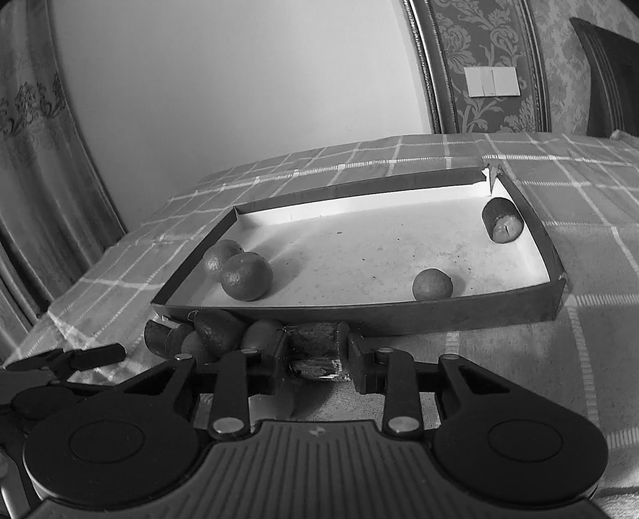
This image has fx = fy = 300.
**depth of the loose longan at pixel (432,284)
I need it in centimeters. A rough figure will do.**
18 cm.

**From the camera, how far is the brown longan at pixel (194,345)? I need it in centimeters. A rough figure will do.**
Roughly 19 cm from the viewpoint.

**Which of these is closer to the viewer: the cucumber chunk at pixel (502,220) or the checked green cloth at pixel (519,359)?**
That's the checked green cloth.

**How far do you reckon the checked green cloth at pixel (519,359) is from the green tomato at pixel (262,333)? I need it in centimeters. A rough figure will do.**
Around 16 cm.

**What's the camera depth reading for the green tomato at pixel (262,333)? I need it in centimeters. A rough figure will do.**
The camera is 18 cm from the green tomato at pixel (262,333).

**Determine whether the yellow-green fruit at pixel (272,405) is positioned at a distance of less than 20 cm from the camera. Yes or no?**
yes

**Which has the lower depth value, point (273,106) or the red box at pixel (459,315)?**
It looks like the red box at pixel (459,315) is nearer.

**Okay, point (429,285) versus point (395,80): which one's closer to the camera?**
That would be point (429,285).

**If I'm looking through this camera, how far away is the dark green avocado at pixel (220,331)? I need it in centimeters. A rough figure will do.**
About 18 cm from the camera.

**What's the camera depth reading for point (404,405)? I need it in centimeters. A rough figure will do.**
Roughly 6 cm.

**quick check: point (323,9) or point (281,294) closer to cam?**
Point (281,294) is closer.

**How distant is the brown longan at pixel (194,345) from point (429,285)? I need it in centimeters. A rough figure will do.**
The distance is about 16 cm.

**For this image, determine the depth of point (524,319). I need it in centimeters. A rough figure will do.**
Somewhere near 15 cm.

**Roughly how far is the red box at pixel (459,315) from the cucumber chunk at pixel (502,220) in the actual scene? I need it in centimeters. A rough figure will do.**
Around 10 cm.

